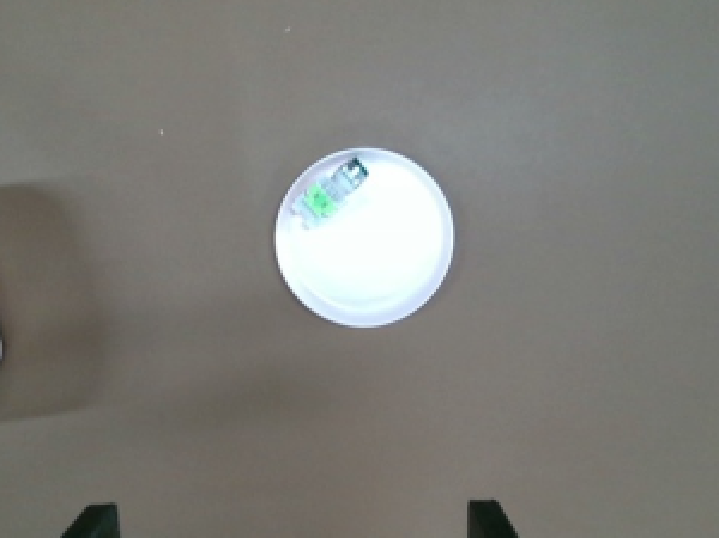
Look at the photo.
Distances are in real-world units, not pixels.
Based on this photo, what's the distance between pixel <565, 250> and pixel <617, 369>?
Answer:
0.144 m
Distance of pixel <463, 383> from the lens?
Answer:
0.647 m
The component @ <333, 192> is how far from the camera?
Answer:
0.598 m
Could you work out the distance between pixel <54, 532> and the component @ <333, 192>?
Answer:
0.510 m
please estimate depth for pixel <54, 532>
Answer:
0.655 m
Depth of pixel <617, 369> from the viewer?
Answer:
0.649 m
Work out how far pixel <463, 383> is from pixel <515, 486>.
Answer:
0.136 m
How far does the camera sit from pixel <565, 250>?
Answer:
0.636 m
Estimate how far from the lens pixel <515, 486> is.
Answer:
0.660 m
